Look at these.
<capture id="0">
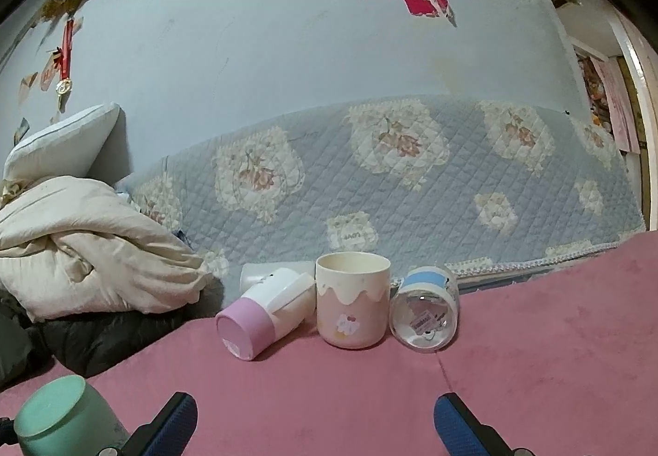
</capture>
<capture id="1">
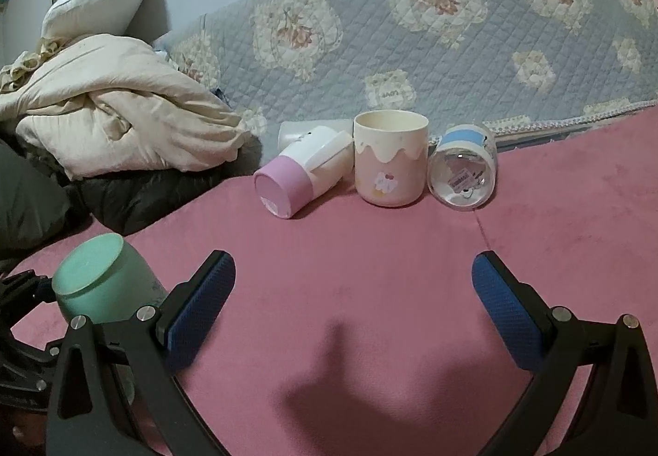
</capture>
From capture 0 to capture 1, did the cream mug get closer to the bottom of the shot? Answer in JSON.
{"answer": "no"}
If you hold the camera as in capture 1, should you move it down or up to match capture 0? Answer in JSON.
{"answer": "up"}
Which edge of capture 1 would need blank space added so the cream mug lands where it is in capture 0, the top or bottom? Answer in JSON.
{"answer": "top"}
